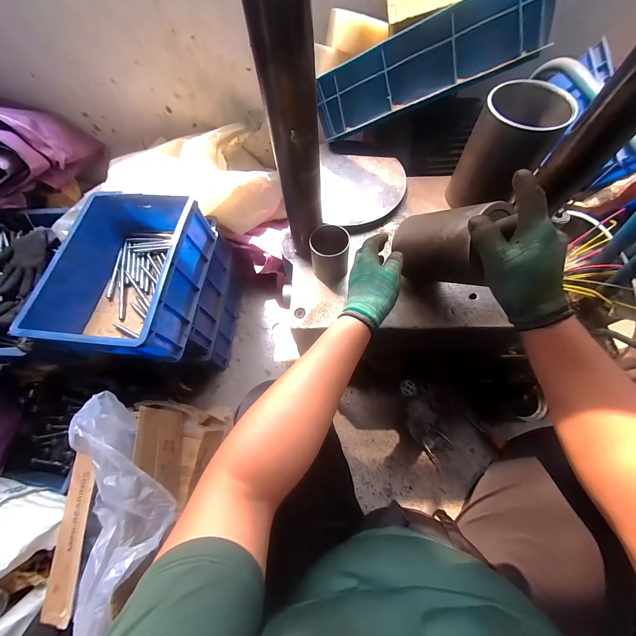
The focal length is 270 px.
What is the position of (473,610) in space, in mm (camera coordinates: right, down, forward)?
(142, 267, 245)

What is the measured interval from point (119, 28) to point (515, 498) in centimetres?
130.8

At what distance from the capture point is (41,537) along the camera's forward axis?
1.792 ft

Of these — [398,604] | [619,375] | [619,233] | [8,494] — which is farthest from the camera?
[8,494]

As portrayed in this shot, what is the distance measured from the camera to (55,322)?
1.962ft

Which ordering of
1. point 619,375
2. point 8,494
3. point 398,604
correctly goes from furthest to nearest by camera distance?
1. point 8,494
2. point 619,375
3. point 398,604

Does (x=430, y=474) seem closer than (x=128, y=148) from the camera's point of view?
Yes

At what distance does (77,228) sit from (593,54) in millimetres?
1224

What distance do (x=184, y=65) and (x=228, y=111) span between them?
0.146 meters

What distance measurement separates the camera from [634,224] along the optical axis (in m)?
0.464

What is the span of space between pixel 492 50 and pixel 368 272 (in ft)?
1.641

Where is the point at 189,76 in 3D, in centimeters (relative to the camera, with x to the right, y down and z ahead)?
(-36.6, -68.8, 76.0)

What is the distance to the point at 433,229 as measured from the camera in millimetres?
397

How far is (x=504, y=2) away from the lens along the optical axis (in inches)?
17.65

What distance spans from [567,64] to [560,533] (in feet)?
2.792

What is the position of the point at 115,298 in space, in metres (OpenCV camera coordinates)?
(-0.534, -0.053, 0.706)

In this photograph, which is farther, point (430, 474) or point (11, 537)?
point (430, 474)

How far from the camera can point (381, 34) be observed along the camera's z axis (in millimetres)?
571

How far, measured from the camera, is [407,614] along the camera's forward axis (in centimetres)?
23.8

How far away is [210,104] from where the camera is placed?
82.4 centimetres

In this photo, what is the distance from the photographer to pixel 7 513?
542 millimetres

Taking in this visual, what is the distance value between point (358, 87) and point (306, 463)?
0.700 metres

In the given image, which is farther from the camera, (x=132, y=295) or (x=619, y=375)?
(x=132, y=295)
